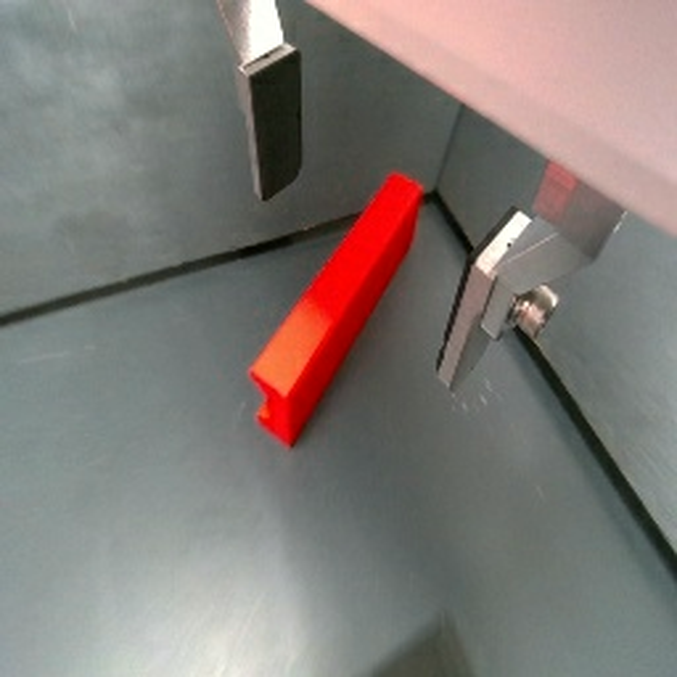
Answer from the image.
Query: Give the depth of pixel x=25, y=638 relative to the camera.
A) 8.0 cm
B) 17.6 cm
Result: B
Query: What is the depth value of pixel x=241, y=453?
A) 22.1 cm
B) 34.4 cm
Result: A
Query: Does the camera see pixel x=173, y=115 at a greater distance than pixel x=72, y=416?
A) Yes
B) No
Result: A
